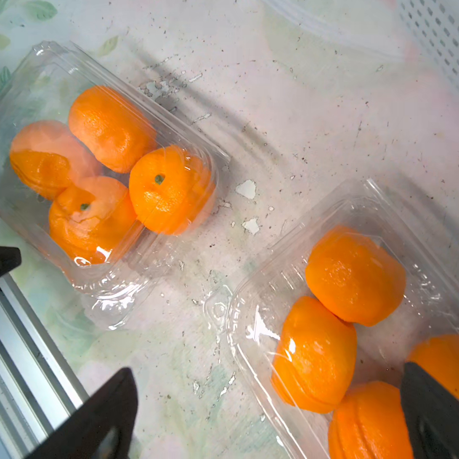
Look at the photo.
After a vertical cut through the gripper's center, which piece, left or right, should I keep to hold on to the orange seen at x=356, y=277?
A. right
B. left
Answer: A
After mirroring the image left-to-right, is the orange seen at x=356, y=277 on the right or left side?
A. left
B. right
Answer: A
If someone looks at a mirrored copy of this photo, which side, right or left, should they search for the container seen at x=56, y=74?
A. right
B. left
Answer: A
